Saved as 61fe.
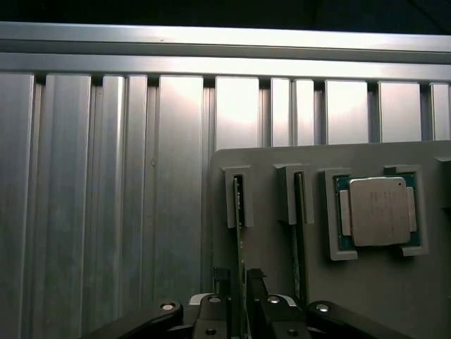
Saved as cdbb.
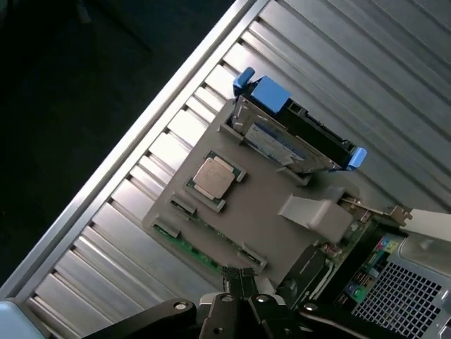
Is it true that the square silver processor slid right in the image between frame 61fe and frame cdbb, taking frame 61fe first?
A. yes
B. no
B
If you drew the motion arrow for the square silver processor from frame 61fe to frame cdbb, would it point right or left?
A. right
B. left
B
